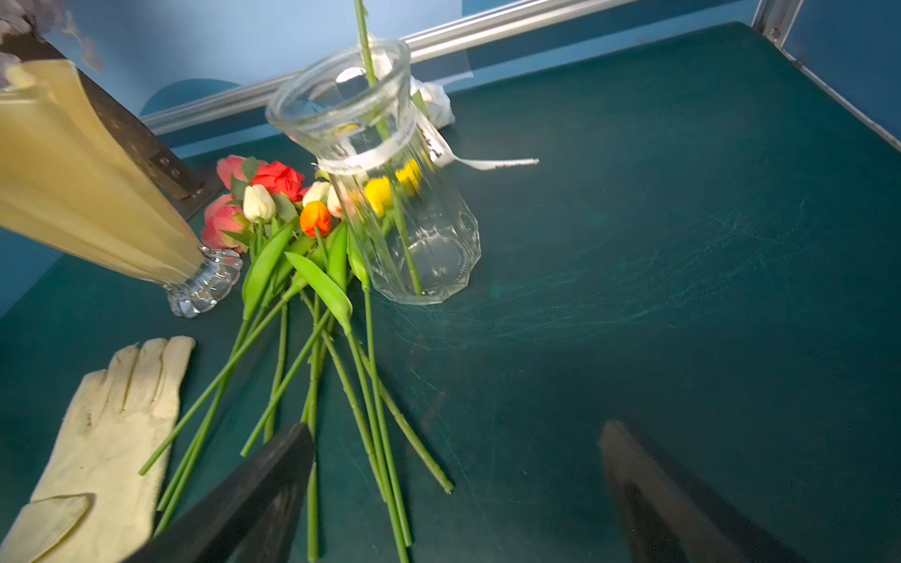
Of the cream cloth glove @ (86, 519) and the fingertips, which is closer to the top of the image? the fingertips
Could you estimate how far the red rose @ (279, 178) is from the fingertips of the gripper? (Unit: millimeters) 423 mm
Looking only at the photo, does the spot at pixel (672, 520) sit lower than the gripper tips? yes
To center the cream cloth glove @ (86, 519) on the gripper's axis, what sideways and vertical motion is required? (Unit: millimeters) left by 302 mm; down by 202 mm
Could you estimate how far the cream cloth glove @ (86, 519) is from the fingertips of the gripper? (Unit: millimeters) 373 mm
